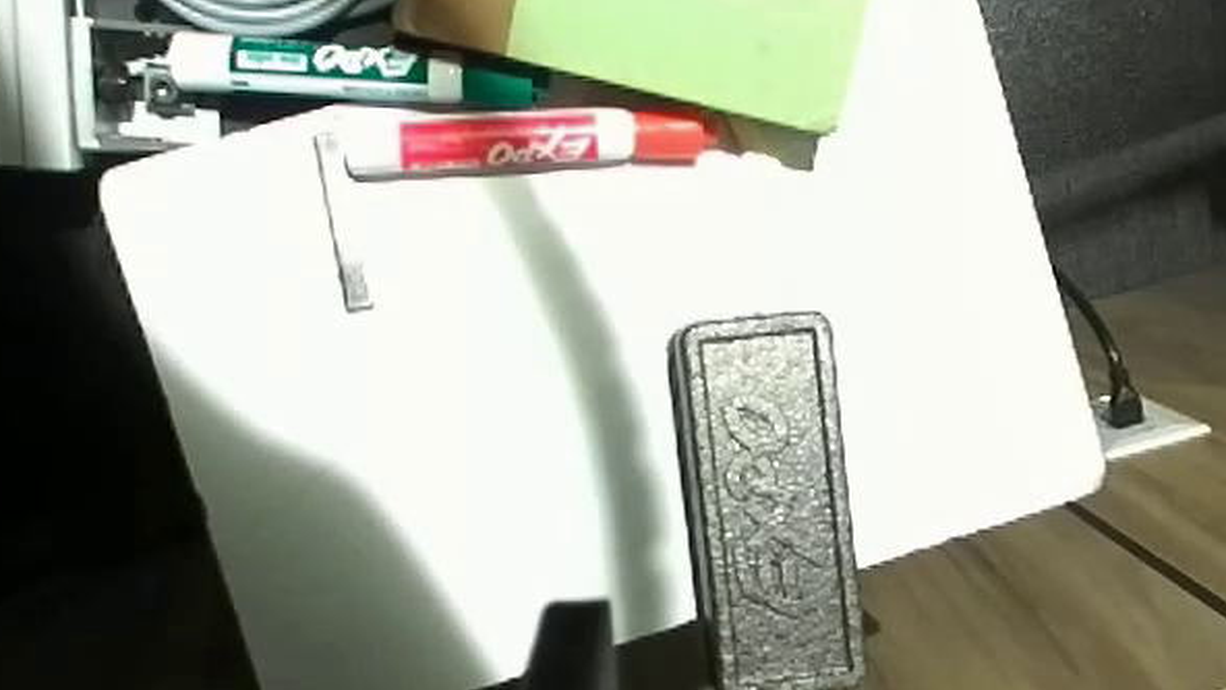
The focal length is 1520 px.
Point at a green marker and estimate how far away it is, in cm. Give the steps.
Location: (216, 65)
Edge pixels: (166, 61), (536, 81)
Size in pixels = sqrt((536 - 166)**2 + (81 - 61)**2) = 371 px
Real size ~ 11.8 cm
Distance = focal length * real size / size in pixels = 1520 * 11.8 / 371 = 48.3 cm
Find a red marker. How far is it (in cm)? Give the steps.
Location: (539, 137)
Edge pixels: (342, 150), (710, 131)
Size in pixels = sqrt((710 - 342)**2 + (150 - 131)**2) = 368 px
Real size ~ 12.0 cm
Distance = focal length * real size / size in pixels = 1520 * 12.0 / 368 = 49.6 cm
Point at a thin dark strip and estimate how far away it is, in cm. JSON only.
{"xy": [1108, 531], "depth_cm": 98.9}
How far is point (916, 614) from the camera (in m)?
0.925
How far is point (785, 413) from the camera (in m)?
0.515
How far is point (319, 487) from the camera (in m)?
0.510
